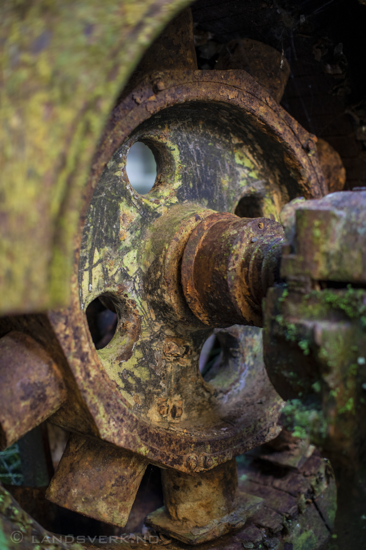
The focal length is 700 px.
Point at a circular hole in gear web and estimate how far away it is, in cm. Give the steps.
Location: (141, 168)
Opposite edges: (138, 141), (144, 194)
Apparent span = sqrt((144 - 138)**2 + (194 - 141)**2) = 53 px
True span ~ 7.5 cm
Distance = focal length * true span / apparent span = 700 * 7.5 / 53 = 99.1 cm
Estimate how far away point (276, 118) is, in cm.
36.5
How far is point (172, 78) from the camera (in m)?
0.32
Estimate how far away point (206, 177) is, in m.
0.38
